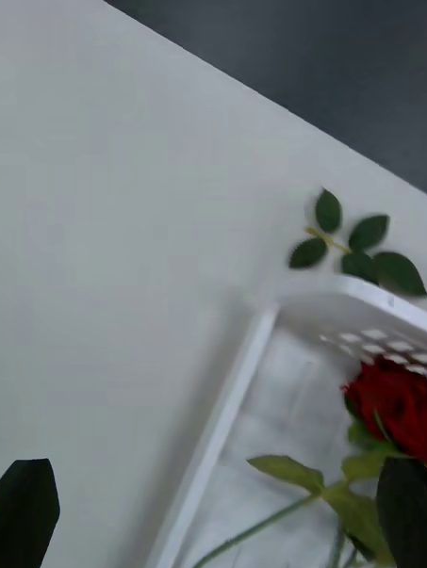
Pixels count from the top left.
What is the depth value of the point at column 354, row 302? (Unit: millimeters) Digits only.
275
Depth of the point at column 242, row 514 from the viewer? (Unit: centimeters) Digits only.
33.3
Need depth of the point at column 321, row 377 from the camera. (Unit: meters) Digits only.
0.361
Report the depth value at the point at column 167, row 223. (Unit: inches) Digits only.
14.6
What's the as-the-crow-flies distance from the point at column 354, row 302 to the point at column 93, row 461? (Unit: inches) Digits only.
10.5
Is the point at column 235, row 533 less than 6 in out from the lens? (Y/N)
N
